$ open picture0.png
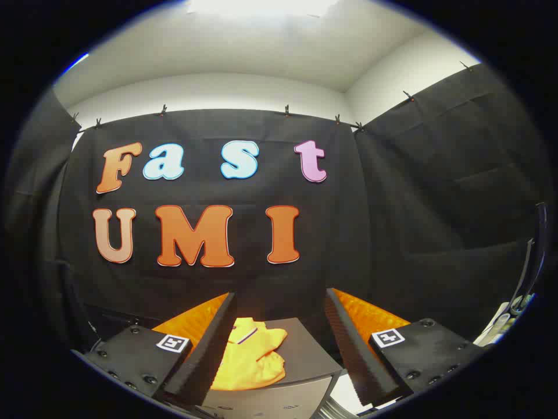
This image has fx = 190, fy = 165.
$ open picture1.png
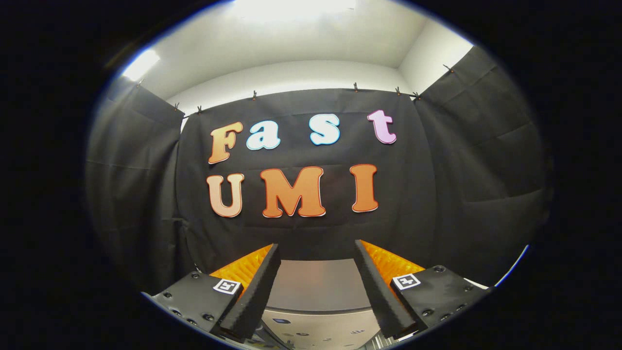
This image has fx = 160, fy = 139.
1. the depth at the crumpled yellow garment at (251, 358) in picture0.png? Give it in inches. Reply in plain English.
I'd estimate 11.0 inches.
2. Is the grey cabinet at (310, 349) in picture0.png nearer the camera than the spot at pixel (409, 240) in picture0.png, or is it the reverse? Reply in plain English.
The grey cabinet at (310, 349) in picture0.png is nearer.
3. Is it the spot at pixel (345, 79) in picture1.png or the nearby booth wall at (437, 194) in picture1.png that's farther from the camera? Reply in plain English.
The spot at pixel (345, 79) in picture1.png, it's more distant.
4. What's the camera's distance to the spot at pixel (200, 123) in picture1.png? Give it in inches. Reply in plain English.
Depth: 44.9 inches.
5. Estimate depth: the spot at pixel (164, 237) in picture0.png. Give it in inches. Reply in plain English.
I'd say 31.3 inches.
